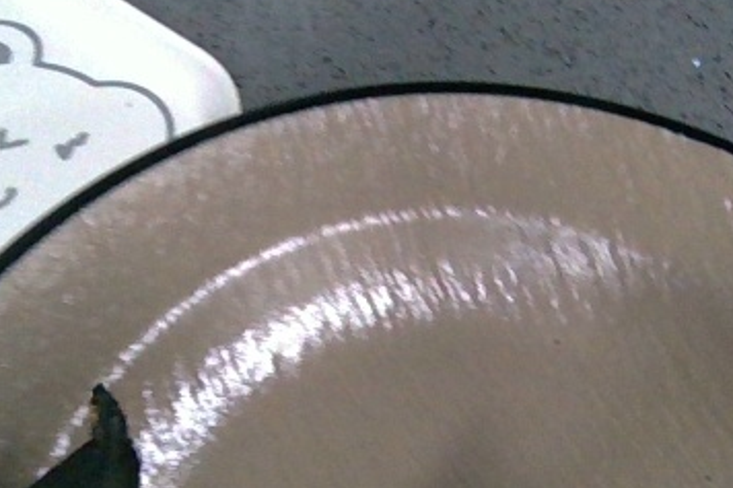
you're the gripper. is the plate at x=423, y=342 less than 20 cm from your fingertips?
yes
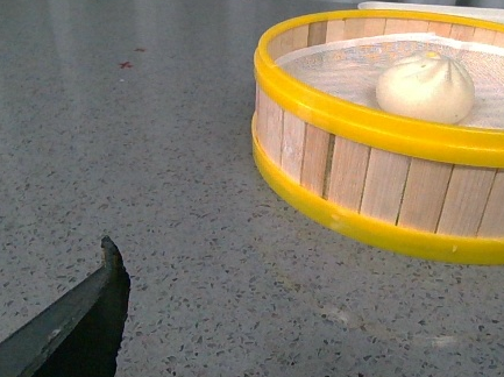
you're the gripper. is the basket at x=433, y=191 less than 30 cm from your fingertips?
yes
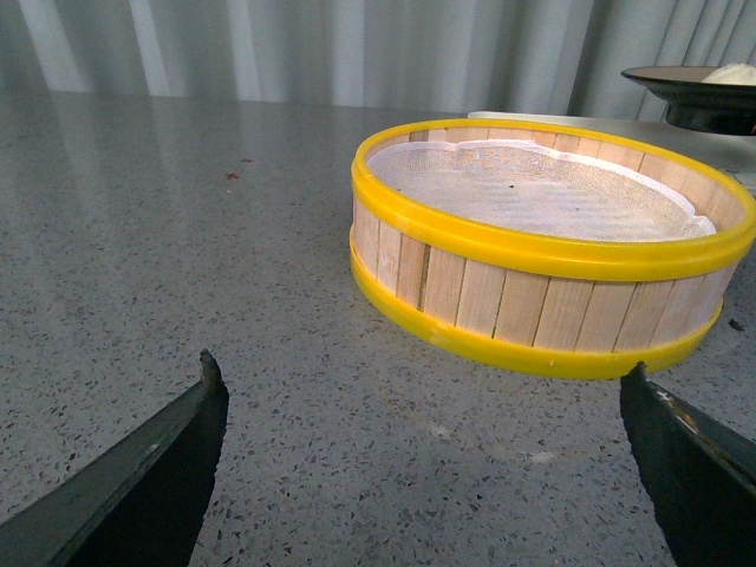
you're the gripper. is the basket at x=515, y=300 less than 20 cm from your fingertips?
yes
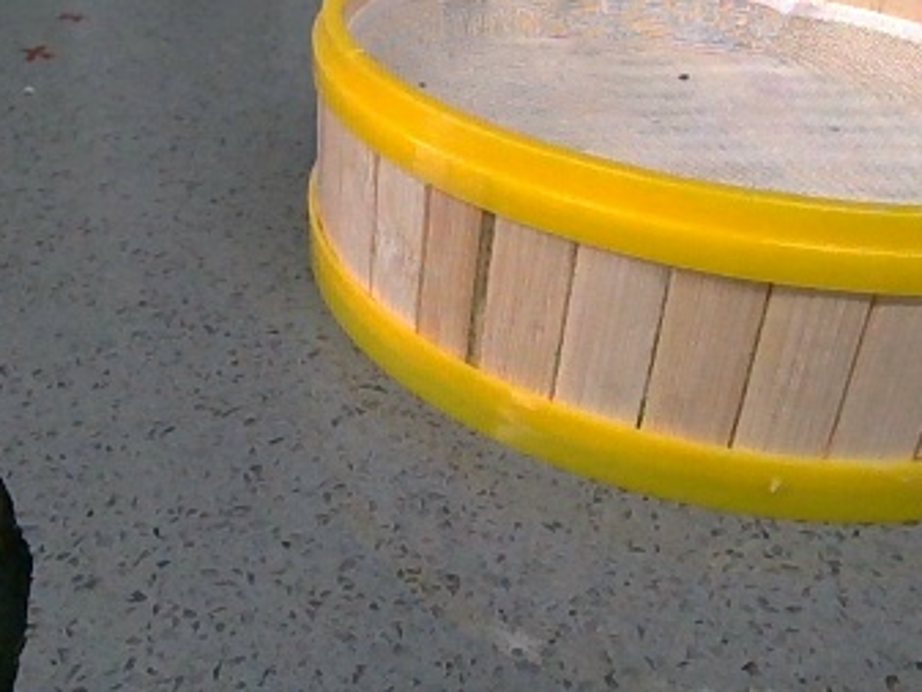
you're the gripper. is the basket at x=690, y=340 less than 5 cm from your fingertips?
no
